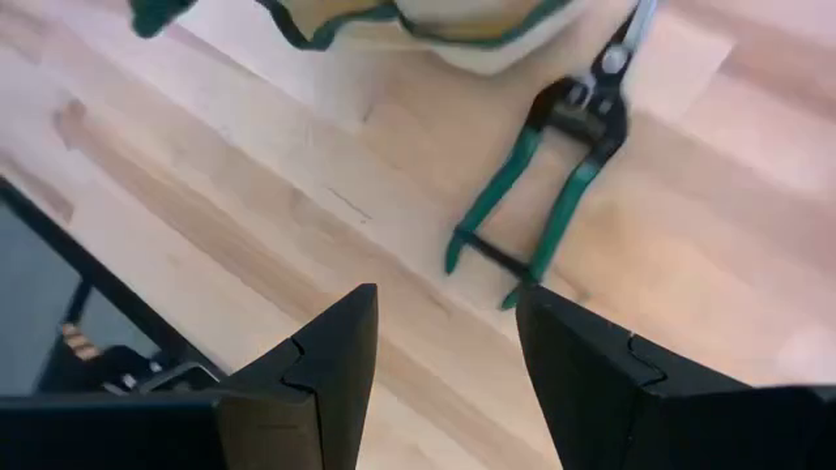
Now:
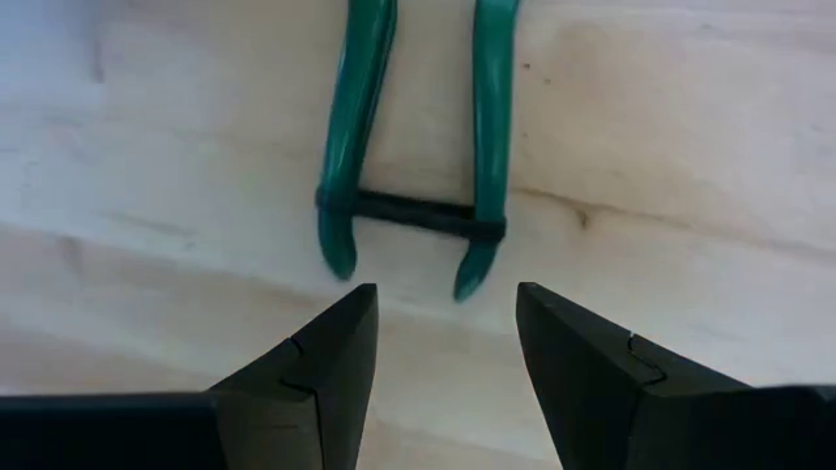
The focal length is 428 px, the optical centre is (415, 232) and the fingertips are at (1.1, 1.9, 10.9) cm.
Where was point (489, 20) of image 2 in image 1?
[573, 183]
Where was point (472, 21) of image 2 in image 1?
[565, 180]
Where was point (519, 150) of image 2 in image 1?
[561, 250]
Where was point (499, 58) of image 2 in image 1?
[570, 202]
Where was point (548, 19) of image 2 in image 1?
[600, 195]
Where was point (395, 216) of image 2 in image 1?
[487, 252]
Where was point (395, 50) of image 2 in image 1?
[521, 175]
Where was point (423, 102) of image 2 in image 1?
[524, 205]
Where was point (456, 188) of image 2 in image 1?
[522, 254]
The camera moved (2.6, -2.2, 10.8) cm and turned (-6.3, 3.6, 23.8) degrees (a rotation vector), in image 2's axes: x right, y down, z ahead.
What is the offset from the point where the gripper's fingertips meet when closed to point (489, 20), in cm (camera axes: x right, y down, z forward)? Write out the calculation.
In image 1: (573, 183)
Lens distortion: small
Without the rotation = (573, 183) rotated by (6.3, -3.6, -23.8) degrees = (505, 82)
Disparity in y = 82 − 20 = 62 px
Pixels from centre = 82 − 232 = -150 px
Depth = (focal length × move down − pixels from centre × move ahead) ÷ disparity = (428 × (-2.2) − (-150) × 10.8) ÷ 62 = (-941.6 − (-1620)) ÷ 62 = 678.4 ÷ 62 = 10.9 cm
Right of the camera = (x − centre x) × depth ÷ focal length = (489 − 415) × 10.9 ÷ 428 = 1.9 cm
Down from the camera = (y − centre y) × depth ÷ focal length = (20 − 232) × 10.9 ÷ 428 = -5.4 cm
Offset = (right, down, depth) − fingertips = (1.9, -5.4, 10.9) − (1.1, 1.9, 10.9) = (0.8, -7.3, 0.0) cm
Would the fingertips close on that exact spot? no
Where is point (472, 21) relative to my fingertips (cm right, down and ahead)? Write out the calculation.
In image 1: (565, 180)
Lens distortion: small
Without the rotation = (565, 180) rotated by (6.3, -3.6, -23.8) degrees = (496, 82)
Disparity in y = 82 − 21 = 61 px
Pixels from centre = 82 − 232 = -150 px
Depth = (focal length × move down − pixels from centre × move ahead) ÷ disparity = (428 × (-2.2) − (-150) × 10.8) ÷ 61 = (-941.6 − (-1620)) ÷ 61 = 678.4 ÷ 61 = 11.1 cm
Right of the camera = (x − centre x) × depth ÷ focal length = (472 − 415) × 11.1 ÷ 428 = 1.5 cm
Down from the camera = (y − centre y) × depth ÷ focal length = (21 − 232) × 11.1 ÷ 428 = -5.5 cm
Offset = (right, down, depth) − fingertips = (1.5, -5.5, 11.1) − (1.1, 1.9, 10.9) = (0.4, -7.4, 0.2) cm
Would the fingertips close on that exact spot? no
